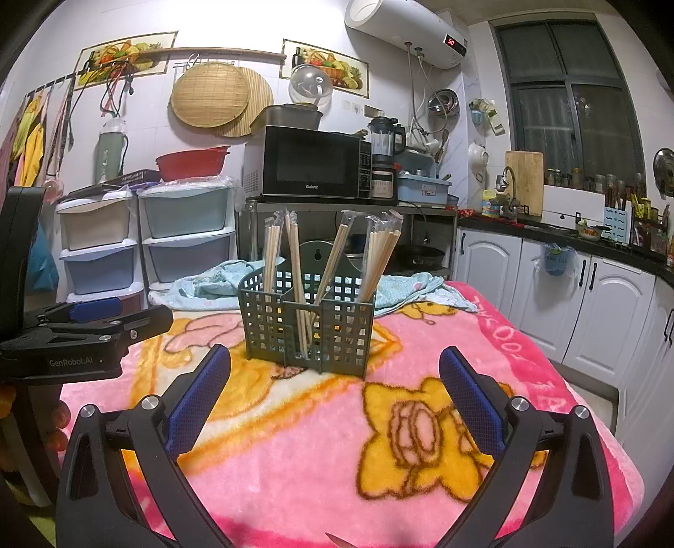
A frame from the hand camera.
> Compare the depth of the spot at 405,168 and the spot at 137,213. Which is farther?
the spot at 405,168
> What is the depth value of the spot at 418,98? [metres]
1.48 m
> checking depth order, the spot at 304,287 or the spot at 391,81 nearer the camera?
the spot at 304,287
> Between the spot at 169,148 and the spot at 391,81, what's the distance? [metres]
1.42 m
> What's the as-the-crow-flies distance from the spot at 137,213 to the spot at 304,287? [metres]
0.72 m
> Need the farther of the spot at 512,105 and the spot at 169,148 from the camera.
the spot at 512,105
> How far is the spot at 418,98 away from the spot at 405,168? [metres]
0.74 m
